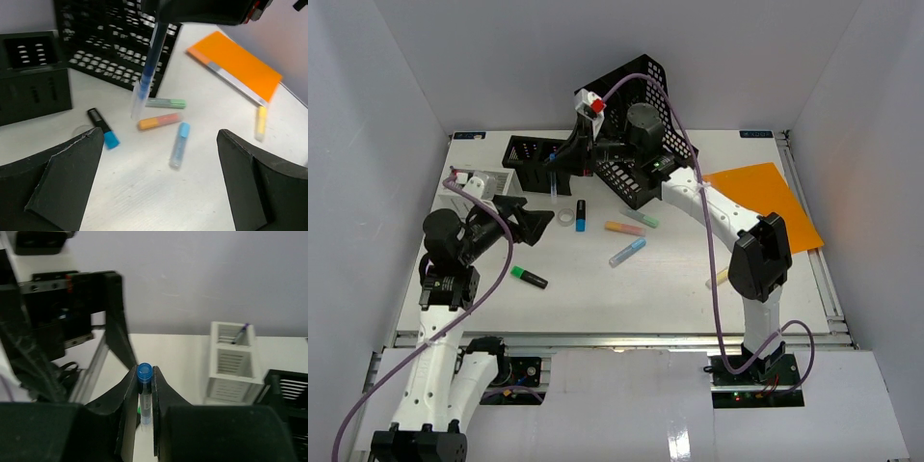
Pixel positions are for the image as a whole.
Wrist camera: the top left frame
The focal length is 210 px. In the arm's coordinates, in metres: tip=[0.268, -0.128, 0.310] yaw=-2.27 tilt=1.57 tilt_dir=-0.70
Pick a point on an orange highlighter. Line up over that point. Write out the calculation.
Orange highlighter: pixel (158, 121)
Where the gripper would land: (118, 219)
Gap right in the picture ~ 0.059 m
Gap up in the picture ~ 0.211 m
Picture right, in the arm's axes = (cos(yaw), sin(yaw)) = (cos(-2.27), sin(-2.27)) = (-0.644, -0.765)
Picture up, in the arm's axes = (-sin(yaw), cos(yaw)) = (0.765, -0.644)
Move = gap right * picture right + gap up * picture up = 0.059 * (-0.644, -0.765) + 0.211 * (0.765, -0.644) = (0.123, -0.181) m
New position = tip + move = (0.268, -0.128) + (0.123, -0.181) = (0.391, -0.309) m
Distance to move = sqrt(0.123**2 + (-0.181)**2) = 0.219 m
Already lined up (within 0.02 m)? 0.219 >= 0.02, so no
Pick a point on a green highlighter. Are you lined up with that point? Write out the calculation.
Green highlighter: pixel (166, 103)
Where the gripper would land: (118, 219)
Gap right in the picture ~ 0.078 m
Gap up in the picture ~ 0.273 m
Picture right, in the arm's axes = (cos(yaw), sin(yaw)) = (cos(-2.27), sin(-2.27)) = (-0.644, -0.765)
Picture up, in the arm's axes = (-sin(yaw), cos(yaw)) = (0.765, -0.644)
Move = gap right * picture right + gap up * picture up = 0.078 * (-0.644, -0.765) + 0.273 * (0.765, -0.644) = (0.159, -0.235) m
New position = tip + move = (0.268, -0.128) + (0.159, -0.235) = (0.427, -0.363) m
Distance to move = sqrt(0.159**2 + (-0.235)**2) = 0.284 m
Lined up (within 0.02 m)? 0.284 >= 0.02, so no
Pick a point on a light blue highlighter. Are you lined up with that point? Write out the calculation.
Light blue highlighter: pixel (179, 144)
Where the gripper would land: (118, 219)
Gap right in the picture ~ 0.113 m
Gap up in the picture ~ 0.163 m
Picture right, in the arm's axes = (cos(yaw), sin(yaw)) = (cos(-2.27), sin(-2.27)) = (-0.644, -0.765)
Picture up, in the arm's axes = (-sin(yaw), cos(yaw)) = (0.765, -0.644)
Move = gap right * picture right + gap up * picture up = 0.113 * (-0.644, -0.765) + 0.163 * (0.765, -0.644) = (0.052, -0.191) m
New position = tip + move = (0.268, -0.128) + (0.052, -0.191) = (0.320, -0.319) m
Distance to move = sqrt(0.052**2 + (-0.191)**2) = 0.198 m
Lined up (within 0.02 m)? 0.198 >= 0.02, so no
